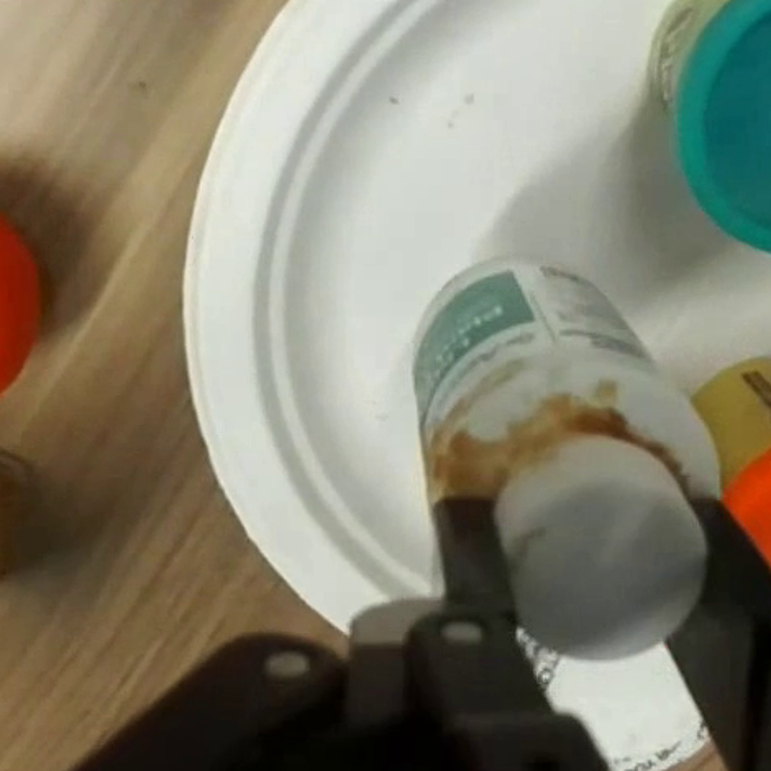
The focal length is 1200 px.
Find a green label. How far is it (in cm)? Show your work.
Location: (483, 312)
Opposite edges: (414, 377), (521, 284)
Size in pixels = √((521 - 414)² + (377 - 284)²) = 142 px
True size ≈ 2.5 cm
Depth = focal length × true size / size in pixels = 1200 × 2.5 / 142 = 21.1 cm
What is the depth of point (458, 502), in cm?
16.3
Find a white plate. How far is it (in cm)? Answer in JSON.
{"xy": [438, 135], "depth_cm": 26.1}
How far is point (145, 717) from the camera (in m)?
0.111
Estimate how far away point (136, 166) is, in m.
0.263
